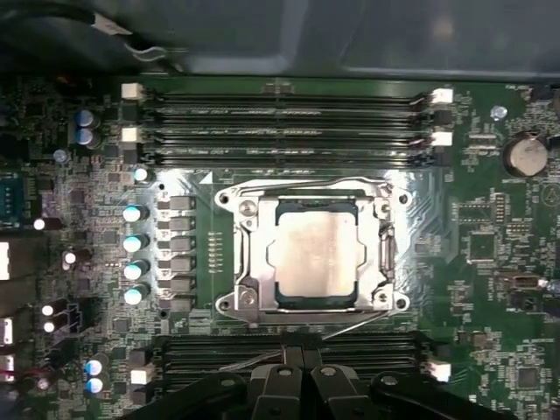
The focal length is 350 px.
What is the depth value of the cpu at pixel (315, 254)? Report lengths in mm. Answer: About 177 mm.
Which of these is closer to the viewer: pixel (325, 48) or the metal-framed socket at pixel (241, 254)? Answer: Pixel (325, 48).
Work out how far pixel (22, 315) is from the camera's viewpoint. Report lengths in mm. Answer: Pixel (22, 315) sits about 171 mm away.
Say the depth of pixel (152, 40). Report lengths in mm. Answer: Around 148 mm.
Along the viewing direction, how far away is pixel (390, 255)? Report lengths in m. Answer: 0.181 m from the camera.
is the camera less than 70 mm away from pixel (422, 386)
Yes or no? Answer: No
